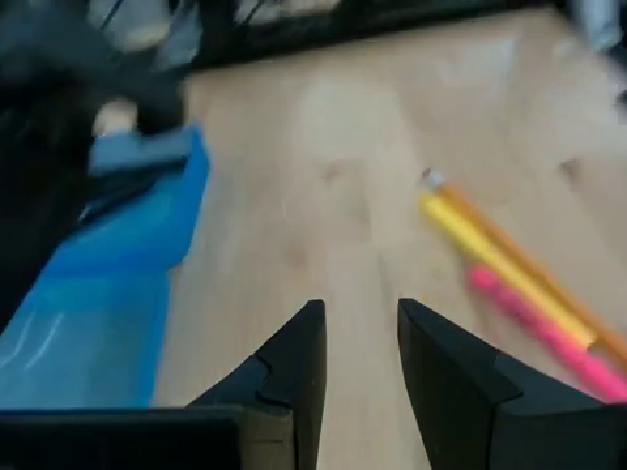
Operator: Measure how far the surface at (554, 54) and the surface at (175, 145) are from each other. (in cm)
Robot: 34.8 cm
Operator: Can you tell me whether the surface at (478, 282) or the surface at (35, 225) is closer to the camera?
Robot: The surface at (35, 225), by the look of it.
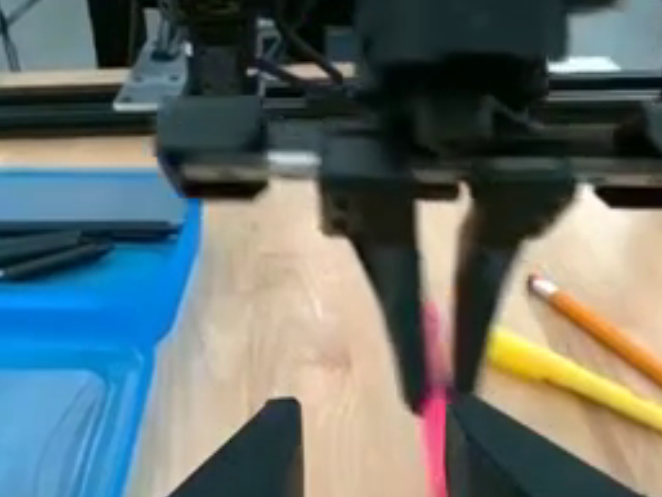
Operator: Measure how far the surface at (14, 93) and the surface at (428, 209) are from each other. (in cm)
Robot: 37.0 cm
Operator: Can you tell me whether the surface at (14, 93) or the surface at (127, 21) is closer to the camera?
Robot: The surface at (14, 93), by the look of it.
